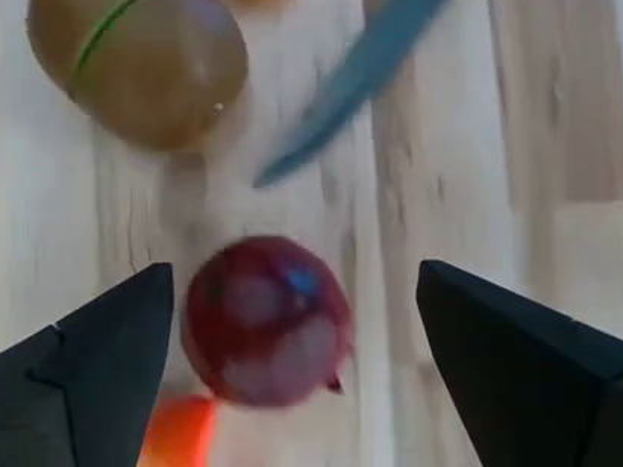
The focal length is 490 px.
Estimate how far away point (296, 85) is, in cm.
17.2
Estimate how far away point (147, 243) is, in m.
0.167
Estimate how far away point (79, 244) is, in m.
0.167
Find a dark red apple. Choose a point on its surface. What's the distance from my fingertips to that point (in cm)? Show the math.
Where the fingertips would meet: pixel (307, 280), depth ≈ 10.9 cm
Dark red apple: pixel (267, 323), depth ≈ 13.3 cm
Ahead = object depth - fingertip depth = 13.3 - 10.9 = 2.4 cm
Right of the fingertips ≈ -0.8 cm
Down from the fingertips ≈ 1.6 cm
Straight-line distance = √(ahead² + right² + down²) = √(2.4² + (-0.8)² + 1.6²) = 3.0 cm
